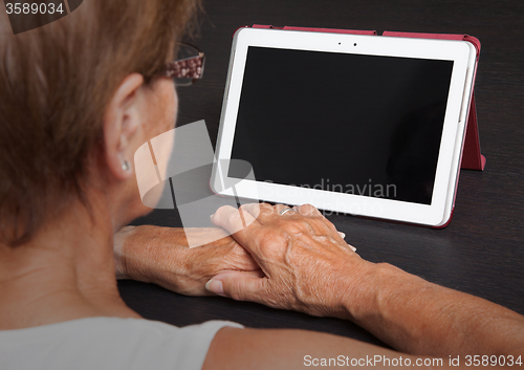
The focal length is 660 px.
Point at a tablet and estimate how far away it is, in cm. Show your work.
Pixel: (345, 123)
Opposite edges: (221, 116), (464, 129)
Size in the image = √((464 - 221)² + (129 - 116)²) = 243 px
Real size ≈ 25.0 cm
Distance from the camera = focal length × real size / size in the image = 660 × 25.0 / 243 = 67.9 cm
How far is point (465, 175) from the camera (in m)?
0.702
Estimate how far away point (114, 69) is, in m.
0.442
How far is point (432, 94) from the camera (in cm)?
65.9
